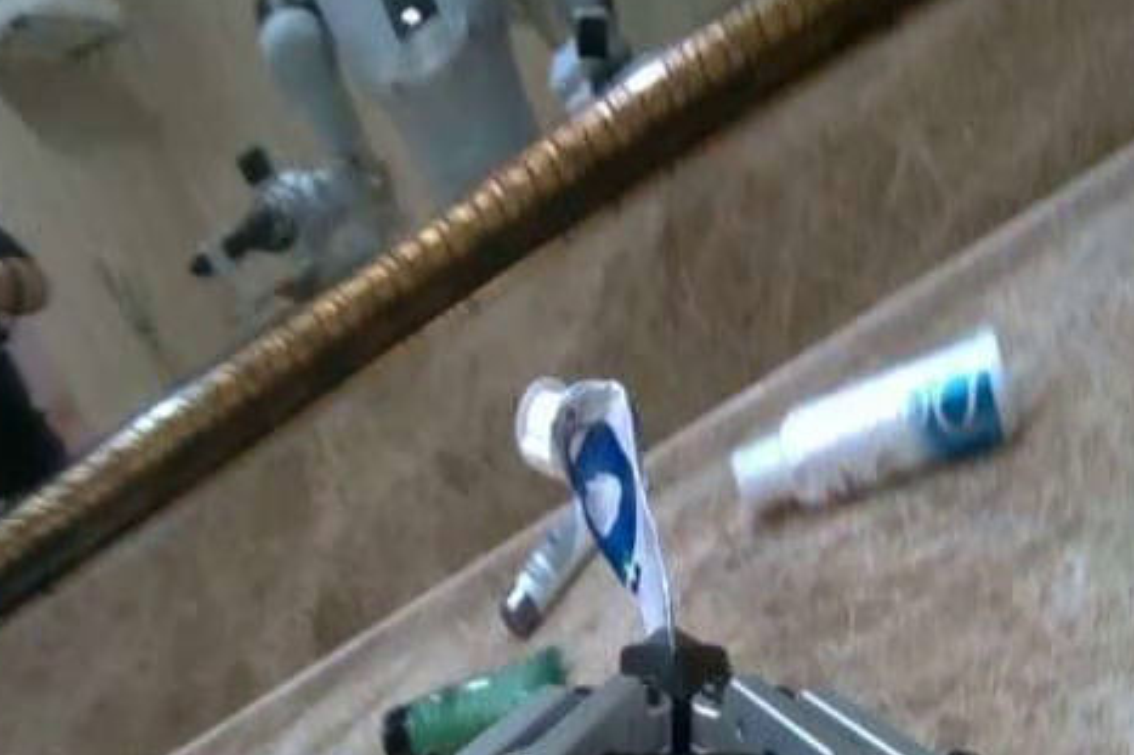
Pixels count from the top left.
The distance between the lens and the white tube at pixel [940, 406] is 37.5 cm.
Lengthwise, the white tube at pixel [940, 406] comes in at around 13.6 cm.
